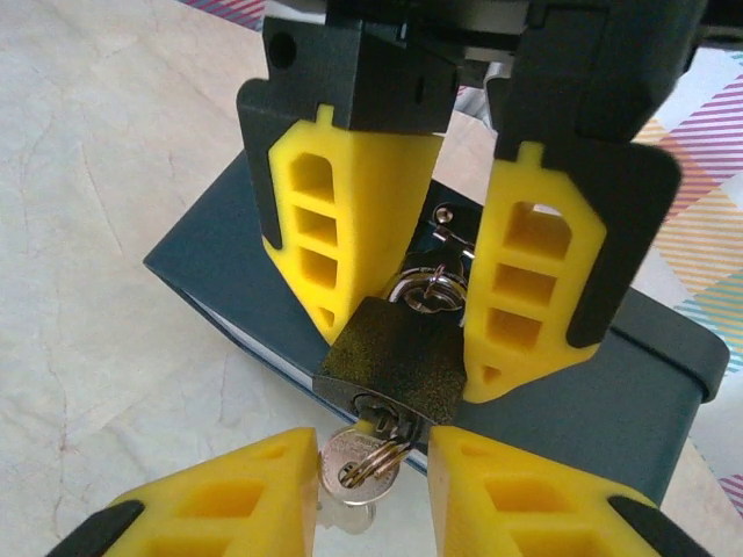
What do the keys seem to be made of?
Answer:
Silvery metal
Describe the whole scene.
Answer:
A dark blue-green, book-like object with a metal clasp lies on a pale, creased surface, with a colourful striped pattern at the right. Yellow and black gripper fingers hold a dark padlock near the clasp, and keys on a ring hang from the lock. Two more yellow fingertips reach in from the bottom of the picture.
Determine whether the padlock at pixel (395,369) is within 0.03 m of the end-effector fingertips. Return a boolean.
Answer:
true
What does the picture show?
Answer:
Yellow and black gripper fingers are closed around a dark padlock with keys in it, above a dark book-like object.
